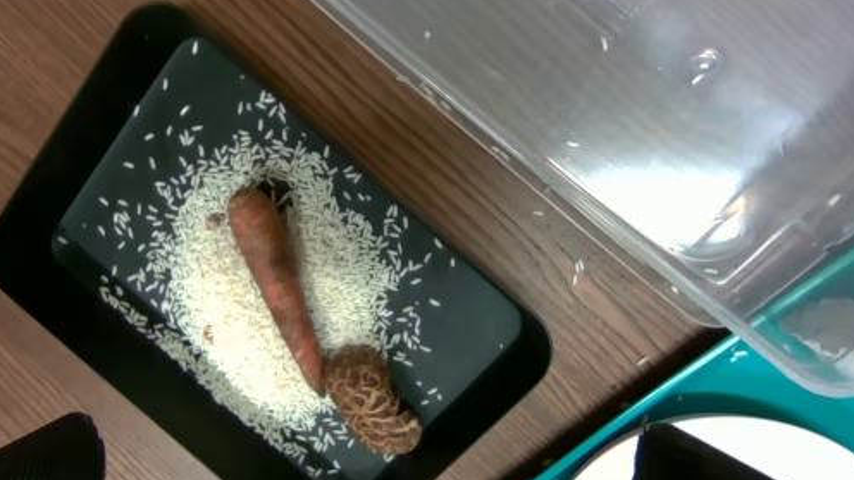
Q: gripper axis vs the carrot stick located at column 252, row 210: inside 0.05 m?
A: nope
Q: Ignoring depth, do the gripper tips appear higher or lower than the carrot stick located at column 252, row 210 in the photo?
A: lower
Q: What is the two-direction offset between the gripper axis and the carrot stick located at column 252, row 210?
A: left: 6.2 cm; down: 4.0 cm
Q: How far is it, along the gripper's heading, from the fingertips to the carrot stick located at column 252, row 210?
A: 20.4 cm
